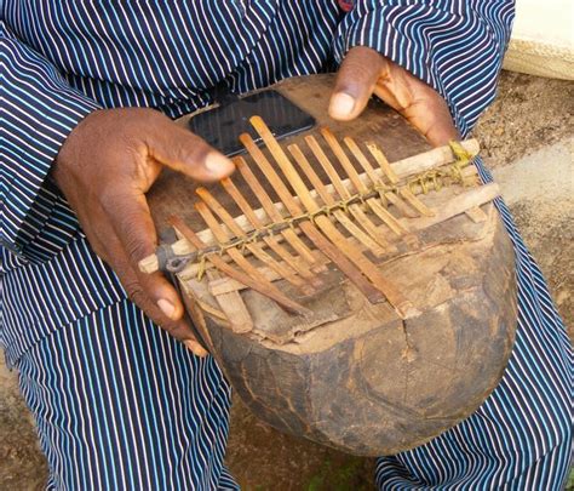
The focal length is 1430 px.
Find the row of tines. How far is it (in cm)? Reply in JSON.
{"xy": [308, 218], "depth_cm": 93.7}
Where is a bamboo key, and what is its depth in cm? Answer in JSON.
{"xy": [327, 223], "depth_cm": 92.8}
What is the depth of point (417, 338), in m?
0.878
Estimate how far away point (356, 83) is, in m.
0.999
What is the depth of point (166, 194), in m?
0.982
